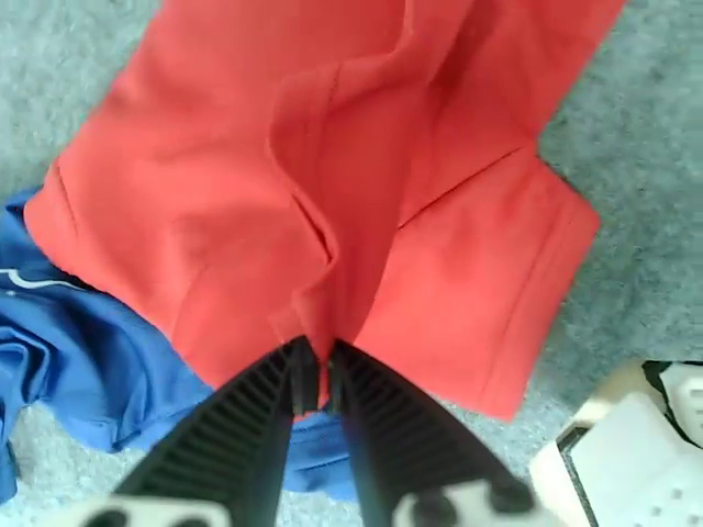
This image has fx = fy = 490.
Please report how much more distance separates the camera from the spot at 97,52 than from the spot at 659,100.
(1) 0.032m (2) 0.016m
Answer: 1
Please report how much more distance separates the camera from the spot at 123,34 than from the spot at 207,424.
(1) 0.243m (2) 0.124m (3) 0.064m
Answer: 2
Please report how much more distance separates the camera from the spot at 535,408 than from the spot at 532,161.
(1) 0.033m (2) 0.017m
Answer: 1
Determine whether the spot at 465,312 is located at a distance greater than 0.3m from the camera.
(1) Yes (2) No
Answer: 2
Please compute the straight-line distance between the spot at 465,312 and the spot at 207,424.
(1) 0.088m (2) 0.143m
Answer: 2
